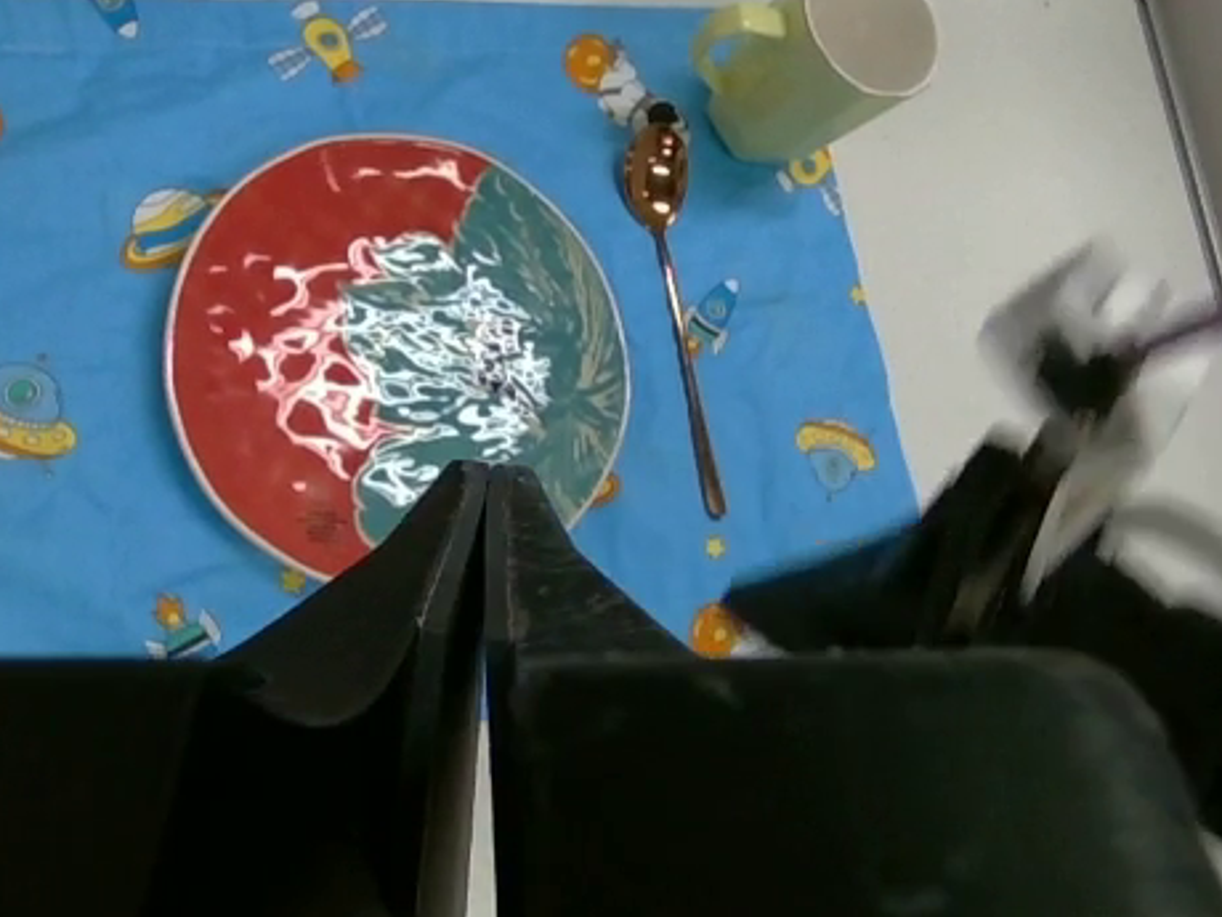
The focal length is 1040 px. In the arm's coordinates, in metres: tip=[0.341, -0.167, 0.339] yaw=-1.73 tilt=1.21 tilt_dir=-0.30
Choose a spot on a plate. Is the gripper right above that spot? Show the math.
Plate: at (391, 314)
Where the gripper would land: (238, 616)
Error right in the picture ≈ 0.059 m
Error up in the picture ≈ 0.137 m
Picture right, in the arm's axes = (cos(yaw), sin(yaw)) = (cos(-1.73), sin(-1.73)) = (-0.159, -0.987)
Picture up, in the arm's axes = (-sin(yaw), cos(yaw)) = (0.987, -0.159)
Move = error right · picture right + error up · picture up = 0.059 · (-0.159, -0.987) + 0.137 · (0.987, -0.159) = (0.126, -0.080) m
Target = tip + move = (0.341, -0.167) + (0.126, -0.080) = (0.467, -0.247) m
Distance to move = √(0.126² + (-0.080)²) = 0.149 m
Lined up (within 0.02 m)? 0.149 ≥ 0.02, so no
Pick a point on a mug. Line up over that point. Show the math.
Mug: at (822, 59)
Where the gripper would land: (238, 616)
Error right in the picture ≈ 0.240 m
Error up in the picture ≈ 0.255 m
Picture right, in the arm's axes = (cos(yaw), sin(yaw)) = (cos(-1.73), sin(-1.73)) = (-0.159, -0.987)
Picture up, in the arm's axes = (-sin(yaw), cos(yaw)) = (0.987, -0.159)
Move = error right · picture right + error up · picture up = 0.240 · (-0.159, -0.987) + 0.255 · (0.987, -0.159) = (0.214, -0.277) m
Target = tip + move = (0.341, -0.167) + (0.214, -0.277) = (0.555, -0.444) m
Distance to move = √(0.214² + (-0.277)²) = 0.350 m
Lined up before moving (within 0.02 m)? 0.350 ≥ 0.02, so no
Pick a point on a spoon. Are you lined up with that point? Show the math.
Spoon: at (657, 160)
Where the gripper would land: (238, 616)
Error right in the picture ≈ 0.199 m
Error up in the picture ≈ 0.240 m
Picture right, in the arm's axes = (cos(yaw), sin(yaw)) = (cos(-1.73), sin(-1.73)) = (-0.159, -0.987)
Picture up, in the arm's axes = (-sin(yaw), cos(yaw)) = (0.987, -0.159)
Move = error right · picture right + error up · picture up = 0.199 · (-0.159, -0.987) + 0.240 · (0.987, -0.159) = (0.205, -0.235) m
Target = tip + move = (0.341, -0.167) + (0.205, -0.235) = (0.546, -0.402) m
Distance to move = √(0.205² + (-0.235)²) = 0.312 m
Lined up (within 0.02 m)? 0.312 ≥ 0.02, so no
